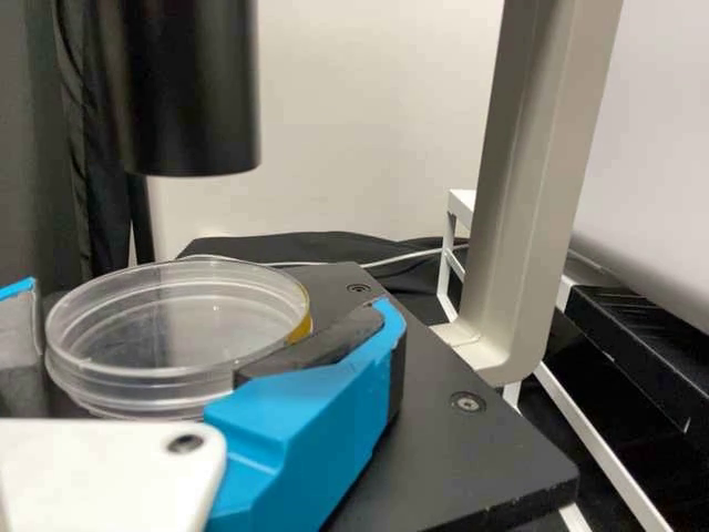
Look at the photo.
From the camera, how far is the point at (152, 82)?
The point at (152, 82) sits about 11.9 cm away.

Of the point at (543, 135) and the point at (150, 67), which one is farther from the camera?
The point at (543, 135), I'd say.

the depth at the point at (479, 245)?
I'd estimate 23.1 cm.

